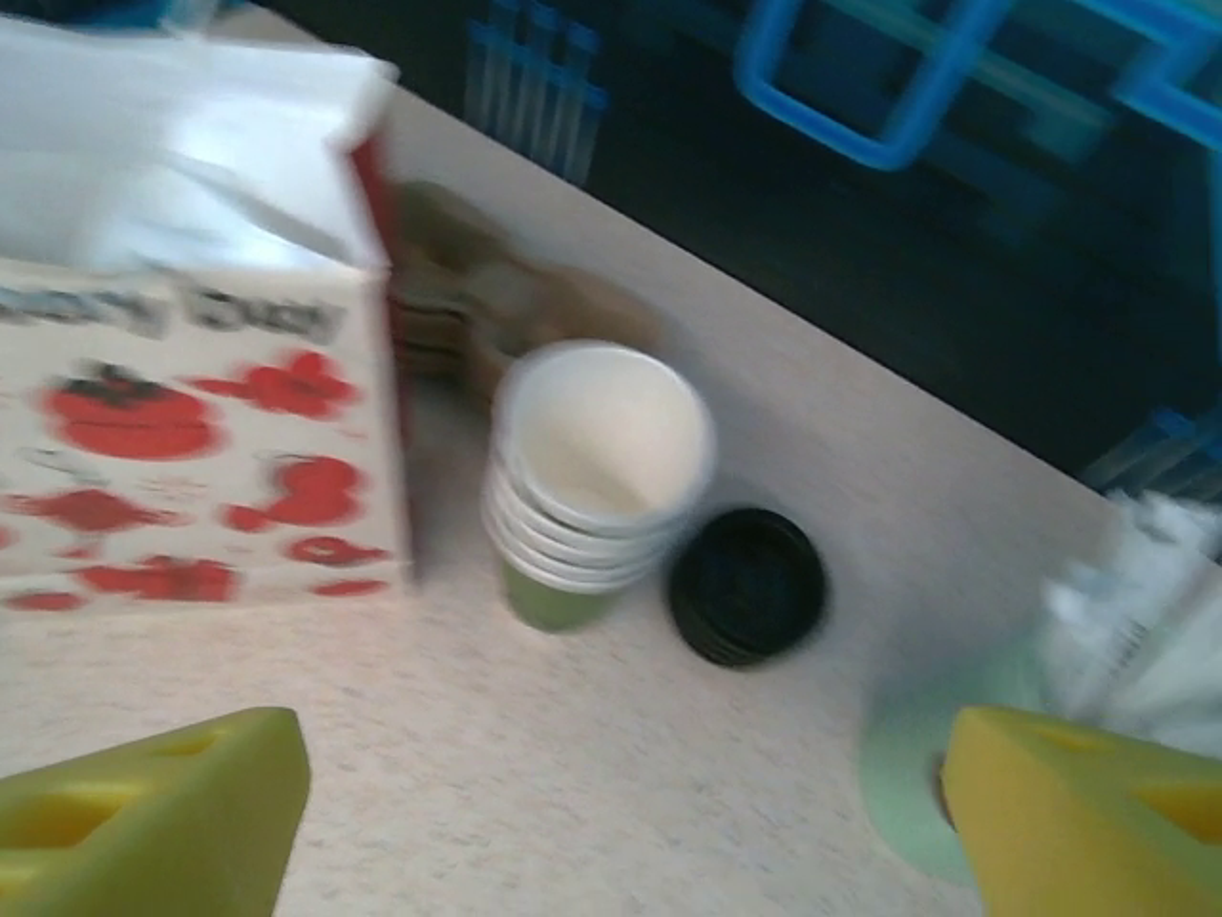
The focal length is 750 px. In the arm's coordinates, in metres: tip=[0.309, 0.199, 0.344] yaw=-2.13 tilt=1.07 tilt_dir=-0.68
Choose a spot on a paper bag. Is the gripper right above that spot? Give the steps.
Paper bag: at (201, 411)
Where the gripper would land: (482, 913)
Offset right in the image ≈ -0.121 m
Offset up in the image ≈ 0.140 m
Image right, in the arm's axes = (cos(yaw), sin(yaw)) = (cos(-2.13), sin(-2.13)) = (-0.531, -0.848)
Image up, in the arm's axes = (-sin(yaw), cos(yaw)) = (0.848, -0.531)
Move = offset right · image right + offset up · image up = -0.121 · (-0.531, -0.848) + 0.140 · (0.848, -0.531) = (0.183, 0.028) m
Goal = tip + move = (0.309, 0.199) + (0.183, 0.028) = (0.492, 0.227) m
Distance to move = √(0.183² + 0.028²) = 0.185 m
Lined up (within 0.02 m)? 0.185 ≥ 0.02, so no
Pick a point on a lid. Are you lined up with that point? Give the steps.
Lid: at (749, 574)
Where the gripper would land: (482, 913)
Offset right in the image ≈ 0.140 m
Offset up in the image ≈ 0.175 m
Image right, in the arm's axes = (cos(yaw), sin(yaw)) = (cos(-2.13), sin(-2.13)) = (-0.531, -0.848)
Image up, in the arm's axes = (-sin(yaw), cos(yaw)) = (0.848, -0.531)
Move = offset right · image right + offset up · image up = 0.140 · (-0.531, -0.848) + 0.175 · (0.848, -0.531) = (0.074, -0.212) m
Goal = tip + move = (0.309, 0.199) + (0.074, -0.212) = (0.383, -0.013) m
Distance to move = √(0.074² + (-0.212)²) = 0.225 m
Lined up (within 0.02 m)? 0.225 ≥ 0.02, so no
